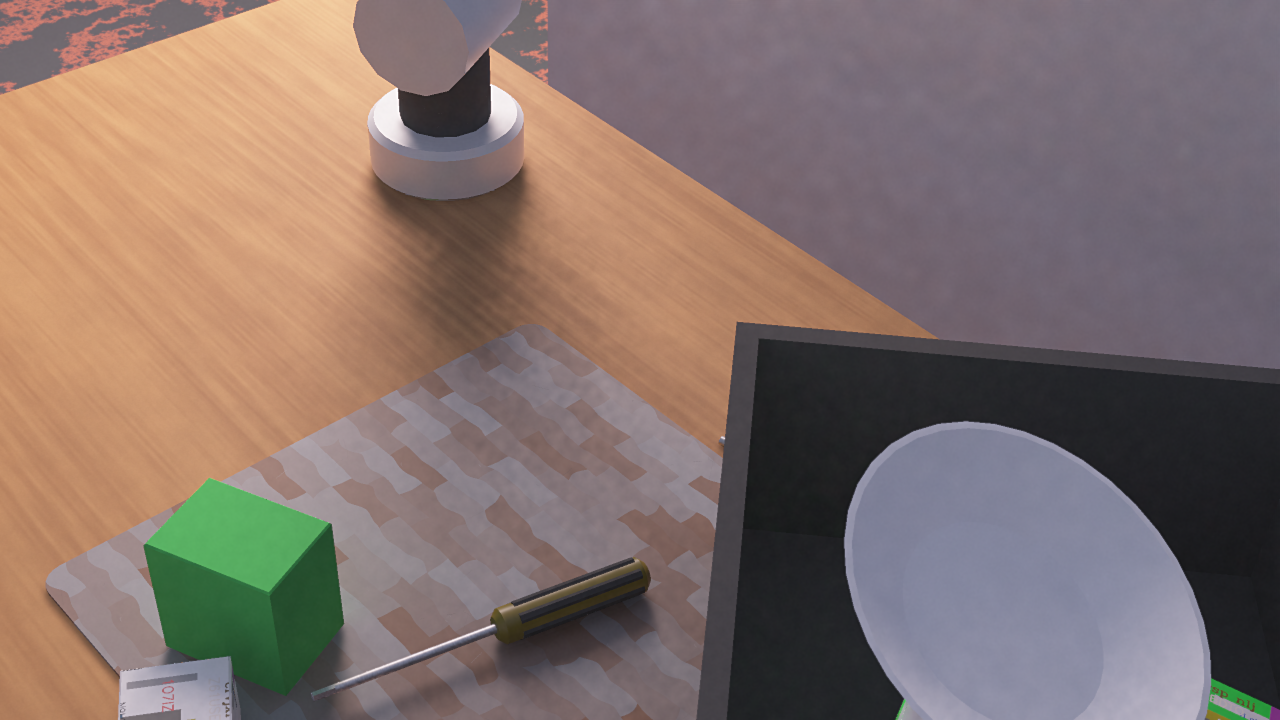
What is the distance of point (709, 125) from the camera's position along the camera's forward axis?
130.8 cm

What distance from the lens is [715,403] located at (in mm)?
891

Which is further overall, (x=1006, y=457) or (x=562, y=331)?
(x=562, y=331)

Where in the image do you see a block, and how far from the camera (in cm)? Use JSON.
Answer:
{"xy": [246, 584], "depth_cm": 69.5}

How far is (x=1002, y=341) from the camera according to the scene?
1.16 metres

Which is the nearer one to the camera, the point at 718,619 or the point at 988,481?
the point at 718,619

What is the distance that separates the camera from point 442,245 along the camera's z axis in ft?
3.25

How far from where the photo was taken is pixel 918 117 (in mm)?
1131

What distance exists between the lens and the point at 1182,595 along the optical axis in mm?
652

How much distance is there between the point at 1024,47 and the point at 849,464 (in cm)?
37.6

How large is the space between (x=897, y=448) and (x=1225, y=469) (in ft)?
0.67

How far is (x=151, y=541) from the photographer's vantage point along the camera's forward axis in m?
0.71

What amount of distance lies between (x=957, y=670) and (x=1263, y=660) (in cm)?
21.9

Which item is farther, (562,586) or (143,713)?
(562,586)

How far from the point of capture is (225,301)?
946mm

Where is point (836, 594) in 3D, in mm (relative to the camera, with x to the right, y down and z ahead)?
(90, 108, 783)

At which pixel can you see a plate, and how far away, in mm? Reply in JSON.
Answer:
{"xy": [1019, 585], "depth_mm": 650}

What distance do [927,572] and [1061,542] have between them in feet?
0.21

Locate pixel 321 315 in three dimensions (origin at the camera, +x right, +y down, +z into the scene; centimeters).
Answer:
(-17.6, -2.5, 93.9)
